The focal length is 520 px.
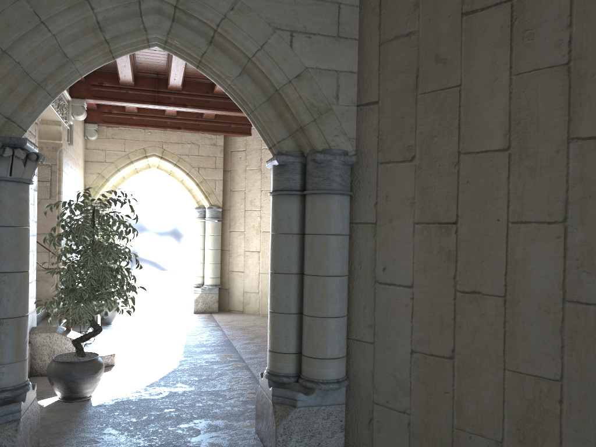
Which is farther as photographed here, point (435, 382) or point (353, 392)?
point (353, 392)

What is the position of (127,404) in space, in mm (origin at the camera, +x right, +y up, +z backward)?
(-1267, -1166, -3838)

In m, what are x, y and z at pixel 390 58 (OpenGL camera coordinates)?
(0.51, 1.04, -2.84)

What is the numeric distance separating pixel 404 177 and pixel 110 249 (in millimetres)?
2195

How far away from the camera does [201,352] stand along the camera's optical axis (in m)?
5.61

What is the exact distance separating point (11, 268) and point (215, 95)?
4755mm

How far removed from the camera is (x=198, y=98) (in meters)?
6.79

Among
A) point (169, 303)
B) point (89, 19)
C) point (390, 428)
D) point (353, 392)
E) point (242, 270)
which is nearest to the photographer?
point (89, 19)

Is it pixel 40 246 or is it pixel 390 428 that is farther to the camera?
pixel 40 246

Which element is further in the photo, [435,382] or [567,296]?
[435,382]

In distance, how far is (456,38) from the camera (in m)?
2.56

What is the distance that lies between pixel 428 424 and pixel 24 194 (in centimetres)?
240

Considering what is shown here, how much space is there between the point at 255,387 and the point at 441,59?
2.95 metres

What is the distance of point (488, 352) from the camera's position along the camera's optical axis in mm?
2438

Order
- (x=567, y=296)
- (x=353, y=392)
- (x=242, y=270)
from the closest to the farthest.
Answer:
(x=567, y=296), (x=353, y=392), (x=242, y=270)

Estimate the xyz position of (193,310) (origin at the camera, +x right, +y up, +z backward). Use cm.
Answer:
(-171, -103, -842)

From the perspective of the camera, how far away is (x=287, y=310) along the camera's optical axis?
3.00 m

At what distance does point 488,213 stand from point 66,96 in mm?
5335

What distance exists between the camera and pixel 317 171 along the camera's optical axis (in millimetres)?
2885

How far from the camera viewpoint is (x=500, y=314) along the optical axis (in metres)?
2.39

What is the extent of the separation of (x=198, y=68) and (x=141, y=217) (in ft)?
24.5

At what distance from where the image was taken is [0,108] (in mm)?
2576

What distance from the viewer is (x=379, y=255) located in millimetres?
2894
